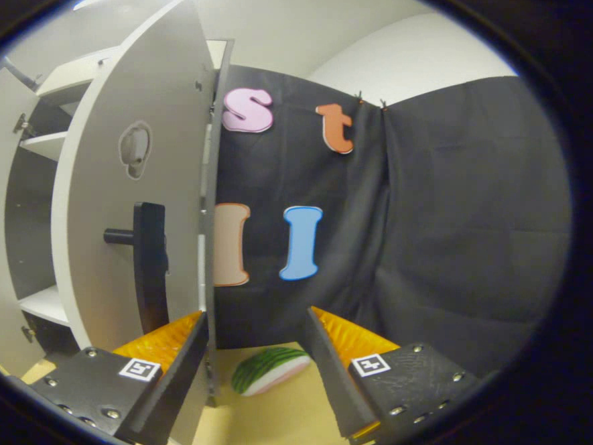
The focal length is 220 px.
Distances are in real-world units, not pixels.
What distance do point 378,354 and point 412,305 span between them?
92.3 centimetres

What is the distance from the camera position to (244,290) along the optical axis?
2.344ft

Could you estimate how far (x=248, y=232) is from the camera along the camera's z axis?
2.330ft

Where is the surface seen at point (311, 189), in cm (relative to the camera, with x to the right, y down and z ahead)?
(6.2, -14.4, 81.5)

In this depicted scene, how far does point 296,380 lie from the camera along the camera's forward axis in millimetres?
562

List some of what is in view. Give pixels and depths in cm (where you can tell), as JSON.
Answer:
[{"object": "watermelon slice", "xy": [269, 370], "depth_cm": 48.4}, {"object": "table", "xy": [279, 418]}]

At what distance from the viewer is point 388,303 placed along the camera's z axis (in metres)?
0.89

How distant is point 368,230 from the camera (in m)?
0.93

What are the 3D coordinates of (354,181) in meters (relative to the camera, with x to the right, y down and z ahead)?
(0.264, -0.203, 0.910)

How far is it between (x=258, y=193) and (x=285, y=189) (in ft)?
0.33

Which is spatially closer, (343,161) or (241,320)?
(241,320)

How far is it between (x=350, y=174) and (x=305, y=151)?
0.768 feet

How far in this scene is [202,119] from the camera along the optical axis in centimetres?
28.7

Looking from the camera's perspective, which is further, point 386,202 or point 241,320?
point 386,202

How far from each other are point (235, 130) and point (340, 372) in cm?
78.4

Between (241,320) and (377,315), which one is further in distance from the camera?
(377,315)

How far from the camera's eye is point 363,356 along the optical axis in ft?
0.28

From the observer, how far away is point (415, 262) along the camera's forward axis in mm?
824
